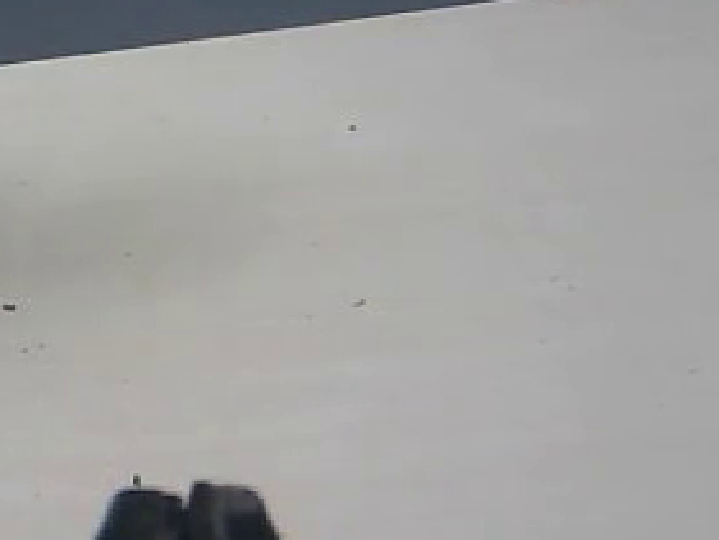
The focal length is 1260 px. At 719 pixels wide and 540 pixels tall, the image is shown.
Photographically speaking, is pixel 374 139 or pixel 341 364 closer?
pixel 341 364

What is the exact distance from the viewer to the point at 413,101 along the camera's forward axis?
24.06 inches

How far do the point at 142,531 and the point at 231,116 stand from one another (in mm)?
513

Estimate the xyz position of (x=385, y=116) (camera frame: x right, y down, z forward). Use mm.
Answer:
(12, -72, 599)

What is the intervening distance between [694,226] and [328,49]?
23.5cm

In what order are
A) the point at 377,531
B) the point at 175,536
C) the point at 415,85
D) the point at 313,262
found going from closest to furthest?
the point at 175,536, the point at 377,531, the point at 313,262, the point at 415,85

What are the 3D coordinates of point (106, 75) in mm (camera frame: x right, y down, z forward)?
(-133, -103, 651)

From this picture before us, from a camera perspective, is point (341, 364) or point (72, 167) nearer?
point (341, 364)

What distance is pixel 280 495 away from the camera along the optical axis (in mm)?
390

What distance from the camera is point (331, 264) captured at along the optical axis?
0.495 meters

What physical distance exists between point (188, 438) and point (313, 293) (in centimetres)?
9.1

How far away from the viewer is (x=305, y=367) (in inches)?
17.37

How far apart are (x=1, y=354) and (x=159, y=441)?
8.1 centimetres

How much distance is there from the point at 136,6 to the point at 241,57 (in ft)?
1.076

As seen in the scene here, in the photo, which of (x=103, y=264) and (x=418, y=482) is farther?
(x=103, y=264)

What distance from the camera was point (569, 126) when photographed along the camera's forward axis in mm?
583

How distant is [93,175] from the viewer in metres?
0.562

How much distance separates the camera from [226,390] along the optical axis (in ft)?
1.415

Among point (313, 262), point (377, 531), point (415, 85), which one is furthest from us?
point (415, 85)

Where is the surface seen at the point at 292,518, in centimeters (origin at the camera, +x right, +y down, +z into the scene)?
(-2.0, 7.5, 38.1)

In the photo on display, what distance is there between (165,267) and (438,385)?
0.420ft

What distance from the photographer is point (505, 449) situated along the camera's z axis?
0.406m

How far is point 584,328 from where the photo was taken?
0.457m
